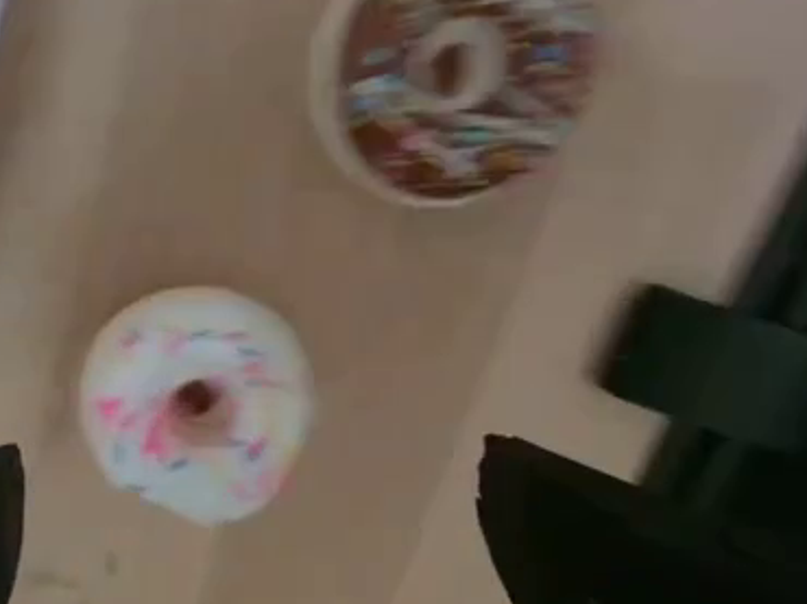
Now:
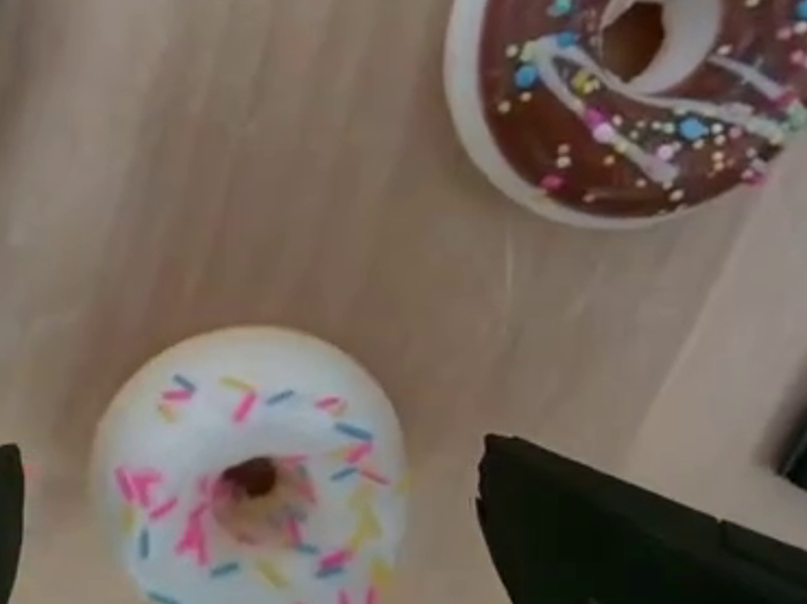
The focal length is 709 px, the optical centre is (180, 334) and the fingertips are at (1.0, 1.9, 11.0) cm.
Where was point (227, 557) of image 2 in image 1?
[179, 454]
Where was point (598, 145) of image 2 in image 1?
[417, 150]
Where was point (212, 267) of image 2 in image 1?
[157, 244]
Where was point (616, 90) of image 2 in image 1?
[429, 110]
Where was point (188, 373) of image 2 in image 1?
[140, 325]
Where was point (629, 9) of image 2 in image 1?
[442, 49]
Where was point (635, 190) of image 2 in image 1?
[449, 181]
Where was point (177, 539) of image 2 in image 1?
[141, 445]
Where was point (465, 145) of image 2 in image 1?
[328, 150]
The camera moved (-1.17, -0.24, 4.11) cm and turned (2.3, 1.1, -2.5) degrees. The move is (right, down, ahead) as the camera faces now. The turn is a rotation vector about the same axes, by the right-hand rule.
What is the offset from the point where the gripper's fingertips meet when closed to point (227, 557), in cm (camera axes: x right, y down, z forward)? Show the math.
Match in image 1: (179, 454)
Lens distortion: small
With the camera's turn undone = (179, 454) rotated by (-2.3, -1.1, 2.5) degrees = (159, 483)
Parallax in y = 483 - 557 = -74 px
Pixels from centre = 483 - 334 = 149 px
Depth = (focal length * move down - pixels from centre * move ahead) / parallax = (709 * (-0.24) - 149 * 4.11) / (-74) = (-170.16 - 612.39) / (-74) = -782.55 / (-74) = 10.6 cm
Right of the camera = (x - centre x) * depth / focal length = (227 - 180) * 10.6 / 709 = 0.7 cm
Down from the camera = (y - centre y) * depth / focal length = (557 - 334) * 10.6 / 709 = 3.3 cm
Offset = (right, down, depth) - fingertips = (0.7, 3.3, 10.6) - (1.0, 1.9, 11.0) = (-0.3, 1.4, -0.4) cm
Would closing now pinch that exact spot? maybe
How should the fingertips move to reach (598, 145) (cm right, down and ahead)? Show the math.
Match in image 1: (417, 150)
Lens distortion: small
With the camera's turn undone = (417, 150) rotated by (-2.3, -1.1, 2.5) degrees = (407, 191)
Parallax in x = 407 - 598 = -191 px
Pixels from centre = 407 - 180 = 227 px
Depth = (focal length * move right - pixels from centre * move ahead) / parallax = (709 * (-1.17) - 227 * 4.11) / (-191) = (-829.53 - 932.97) / (-191) = -1762.5 / (-191) = 9.2 cm
Right of the camera = (x - centre x) * depth / focal length = (598 - 180) * 9.2 / 709 = 5.4 cm
Down from the camera = (y - centre y) * depth / focal length = (145 - 334) * 9.2 / 709 = -2.5 cm
Offset = (right, down, depth) - fingertips = (5.4, -2.5, 9.2) - (1.0, 1.9, 11.0) = (4.4, -4.4, -1.8) cm
Would closing now pinch that exact spot? no
